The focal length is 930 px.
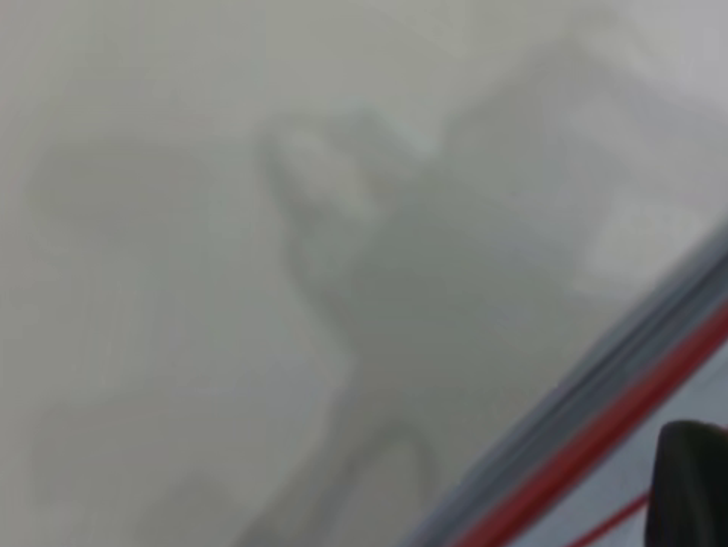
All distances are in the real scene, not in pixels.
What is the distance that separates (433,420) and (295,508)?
2.34 inches

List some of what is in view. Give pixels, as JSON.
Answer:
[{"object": "red strip", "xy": [605, 426]}]

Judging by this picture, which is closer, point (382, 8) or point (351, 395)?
point (351, 395)

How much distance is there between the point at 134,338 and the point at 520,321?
0.471ft

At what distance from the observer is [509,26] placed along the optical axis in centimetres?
42.8

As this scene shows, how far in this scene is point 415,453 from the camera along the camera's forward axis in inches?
11.98

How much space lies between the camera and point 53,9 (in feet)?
1.09

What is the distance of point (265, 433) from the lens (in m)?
0.29

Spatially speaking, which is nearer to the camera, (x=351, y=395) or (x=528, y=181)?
(x=351, y=395)

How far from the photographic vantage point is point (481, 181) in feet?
1.23

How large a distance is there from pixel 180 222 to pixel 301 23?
112 millimetres

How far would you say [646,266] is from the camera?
390 mm

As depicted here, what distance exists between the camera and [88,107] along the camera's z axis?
319 millimetres

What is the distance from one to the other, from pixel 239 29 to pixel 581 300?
17.0 cm

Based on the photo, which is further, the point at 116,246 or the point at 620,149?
the point at 620,149

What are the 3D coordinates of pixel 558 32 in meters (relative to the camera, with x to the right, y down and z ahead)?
(0.092, -0.114, 0.440)

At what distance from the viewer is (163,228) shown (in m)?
0.31

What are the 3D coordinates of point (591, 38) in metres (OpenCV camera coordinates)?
(0.109, -0.113, 0.448)
